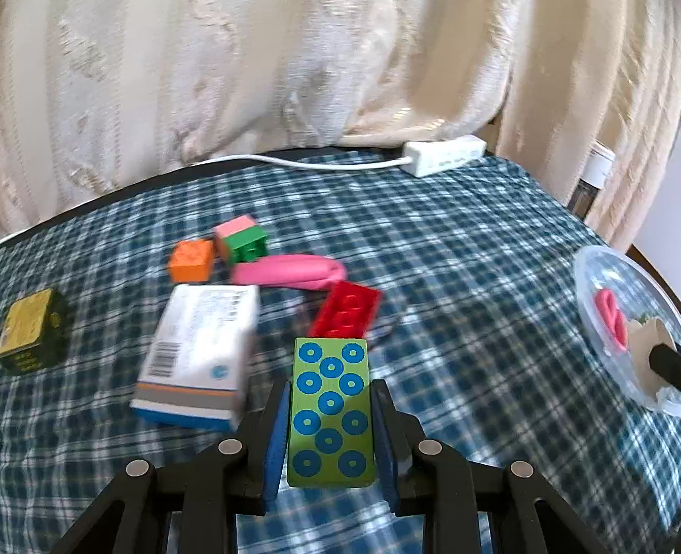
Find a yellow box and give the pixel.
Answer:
(28, 330)

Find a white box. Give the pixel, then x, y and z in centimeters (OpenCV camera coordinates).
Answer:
(198,353), at (-8.5, 4.5, 16.9)

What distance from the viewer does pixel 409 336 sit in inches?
8.46

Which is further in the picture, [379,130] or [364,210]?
[379,130]

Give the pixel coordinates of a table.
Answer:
(454, 277)

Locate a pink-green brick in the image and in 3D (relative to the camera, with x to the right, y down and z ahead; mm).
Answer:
(242, 240), at (-76, -30, 235)

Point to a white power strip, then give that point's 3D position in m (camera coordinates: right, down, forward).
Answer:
(446, 153), at (0.157, -0.184, 0.418)

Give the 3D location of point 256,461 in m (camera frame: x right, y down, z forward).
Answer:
(-0.022, 0.047, 0.068)

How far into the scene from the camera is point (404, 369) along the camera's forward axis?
196mm

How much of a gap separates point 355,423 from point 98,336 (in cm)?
21.8

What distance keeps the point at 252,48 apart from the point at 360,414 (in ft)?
1.31

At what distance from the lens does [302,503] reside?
0.13 metres

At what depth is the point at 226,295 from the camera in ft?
0.68

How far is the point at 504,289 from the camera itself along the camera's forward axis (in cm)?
25.9

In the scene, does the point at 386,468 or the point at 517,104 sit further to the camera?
the point at 517,104

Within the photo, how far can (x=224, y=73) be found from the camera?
31.8 centimetres

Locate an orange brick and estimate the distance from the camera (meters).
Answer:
(191, 262), 0.232 meters

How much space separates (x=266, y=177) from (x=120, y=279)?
0.732 ft

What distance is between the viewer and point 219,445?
0.07 meters

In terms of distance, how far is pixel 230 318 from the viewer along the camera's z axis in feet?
0.63

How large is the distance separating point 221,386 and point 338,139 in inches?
14.68

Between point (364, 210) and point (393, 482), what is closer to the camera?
point (393, 482)

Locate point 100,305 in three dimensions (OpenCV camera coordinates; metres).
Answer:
(-0.211, 0.020, 0.214)
